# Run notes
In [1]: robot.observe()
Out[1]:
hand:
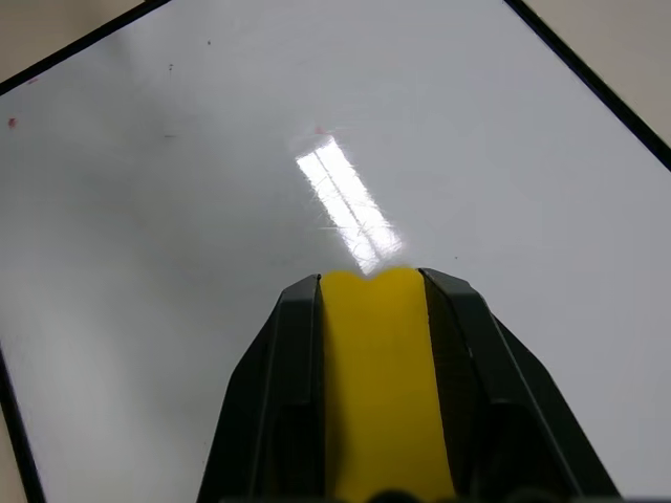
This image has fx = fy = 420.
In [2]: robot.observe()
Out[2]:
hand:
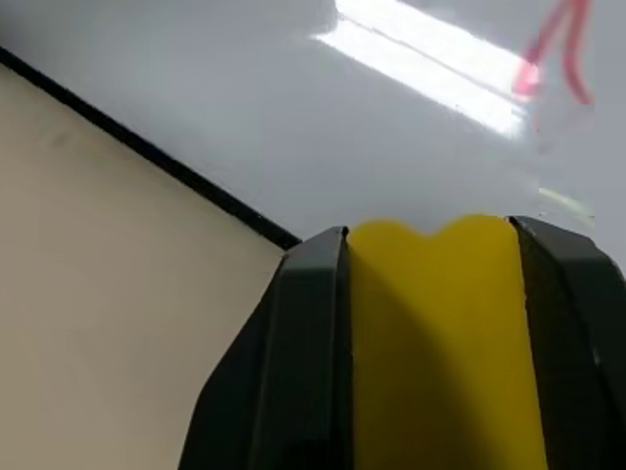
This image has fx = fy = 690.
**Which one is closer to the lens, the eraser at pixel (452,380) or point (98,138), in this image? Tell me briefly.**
Closer: the eraser at pixel (452,380)

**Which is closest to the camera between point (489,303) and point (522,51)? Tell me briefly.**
Point (489,303), I think.

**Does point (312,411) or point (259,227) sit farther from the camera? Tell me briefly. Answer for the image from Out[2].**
Point (259,227).

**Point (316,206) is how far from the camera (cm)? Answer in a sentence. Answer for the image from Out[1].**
I'd estimate 12.5 cm.

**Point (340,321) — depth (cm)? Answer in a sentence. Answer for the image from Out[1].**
It's roughly 9.0 cm from the lens.

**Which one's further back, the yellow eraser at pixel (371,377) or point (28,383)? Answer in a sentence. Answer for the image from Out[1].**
Point (28,383) lies farther out.

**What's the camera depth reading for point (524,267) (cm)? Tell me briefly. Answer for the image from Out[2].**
Somewhere near 9.1 cm.

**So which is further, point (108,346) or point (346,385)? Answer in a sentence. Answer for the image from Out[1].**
My answer is point (108,346).

